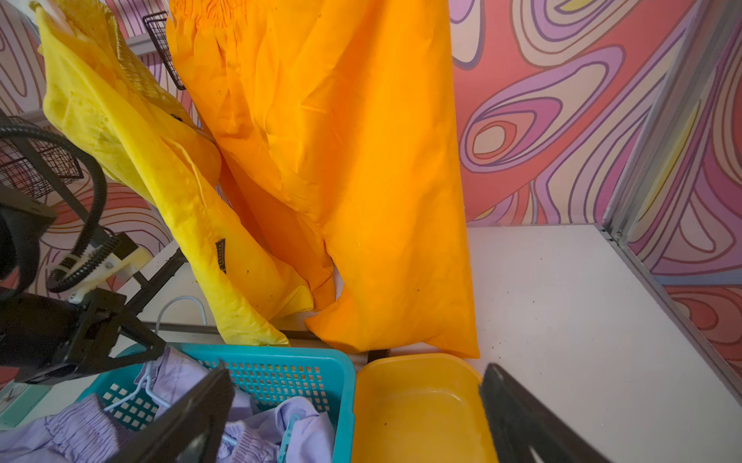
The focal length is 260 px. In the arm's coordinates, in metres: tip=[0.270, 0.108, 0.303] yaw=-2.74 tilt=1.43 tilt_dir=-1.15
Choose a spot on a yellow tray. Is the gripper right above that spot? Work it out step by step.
Yellow tray: at (421, 401)
Where the gripper would land: below the picture
Offset right in the picture ~ 0.041 m
Offset up in the picture ~ 0.118 m
Picture right, in the arm's axes = (cos(yaw), sin(yaw)) = (cos(-2.74), sin(-2.74)) = (-0.920, -0.391)
Picture up, in the arm's axes = (-sin(yaw), cos(yaw)) = (0.391, -0.920)
Move = offset right * picture right + offset up * picture up = 0.041 * (-0.920, -0.391) + 0.118 * (0.391, -0.920) = (0.008, -0.125) m
New position = tip + move = (0.270, 0.108) + (0.008, -0.125) = (0.278, -0.017) m
Distance to move = sqrt(0.008**2 + (-0.125)**2) = 0.125 m
Lined up (within 0.02 m)? 0.125 >= 0.02, so no
